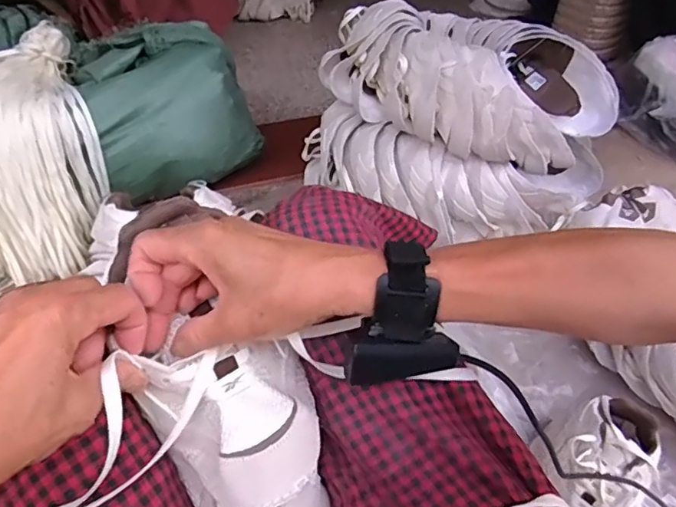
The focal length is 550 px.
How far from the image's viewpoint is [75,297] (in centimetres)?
29.7

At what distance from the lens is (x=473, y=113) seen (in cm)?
75.2

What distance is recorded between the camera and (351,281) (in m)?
0.310

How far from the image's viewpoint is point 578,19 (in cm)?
135.2

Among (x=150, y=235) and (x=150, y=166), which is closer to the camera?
(x=150, y=235)

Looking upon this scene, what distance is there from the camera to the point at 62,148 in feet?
2.750

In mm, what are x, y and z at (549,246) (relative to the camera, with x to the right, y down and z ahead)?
(120, -4, 302)

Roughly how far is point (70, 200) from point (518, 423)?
750 mm

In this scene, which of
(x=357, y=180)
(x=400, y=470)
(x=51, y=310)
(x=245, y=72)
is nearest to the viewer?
(x=51, y=310)

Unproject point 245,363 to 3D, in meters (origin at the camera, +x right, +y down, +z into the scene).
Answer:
(-0.059, 0.071, 0.376)

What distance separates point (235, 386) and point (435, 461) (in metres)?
0.144

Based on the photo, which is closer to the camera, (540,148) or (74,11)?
(540,148)

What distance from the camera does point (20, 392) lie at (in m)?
0.271

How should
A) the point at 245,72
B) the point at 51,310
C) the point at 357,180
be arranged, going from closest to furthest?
the point at 51,310 → the point at 357,180 → the point at 245,72

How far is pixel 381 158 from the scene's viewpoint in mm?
821

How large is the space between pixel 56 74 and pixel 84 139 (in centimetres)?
16.7

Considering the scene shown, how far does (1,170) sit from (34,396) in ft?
2.128

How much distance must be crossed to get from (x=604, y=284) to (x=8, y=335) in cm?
29.7

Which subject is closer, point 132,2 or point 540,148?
point 540,148

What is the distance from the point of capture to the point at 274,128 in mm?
1218

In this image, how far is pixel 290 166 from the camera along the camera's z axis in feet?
3.786

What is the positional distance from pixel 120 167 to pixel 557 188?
0.762 meters

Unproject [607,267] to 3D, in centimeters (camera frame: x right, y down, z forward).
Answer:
(14.5, 0.7, 28.4)
